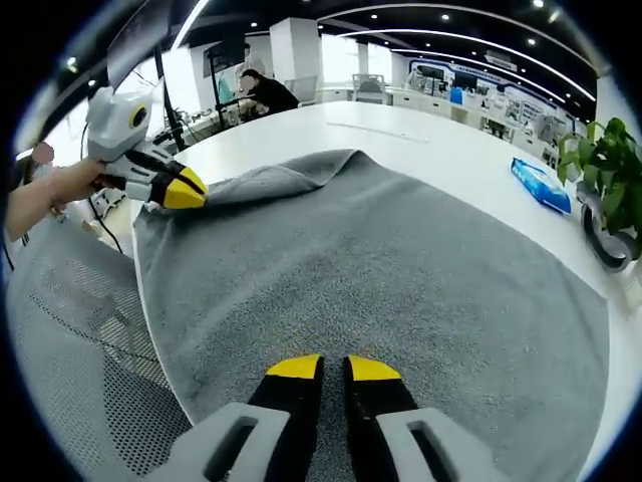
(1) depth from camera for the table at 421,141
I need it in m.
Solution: 0.417m.
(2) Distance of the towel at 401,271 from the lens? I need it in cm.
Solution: 16.1cm.
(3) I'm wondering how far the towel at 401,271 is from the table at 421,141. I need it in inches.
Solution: 16.4in.
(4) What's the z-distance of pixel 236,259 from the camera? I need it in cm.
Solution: 18.0cm.
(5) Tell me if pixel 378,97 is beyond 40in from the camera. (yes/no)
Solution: Yes.
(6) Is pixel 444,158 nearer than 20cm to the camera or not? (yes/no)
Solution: No.
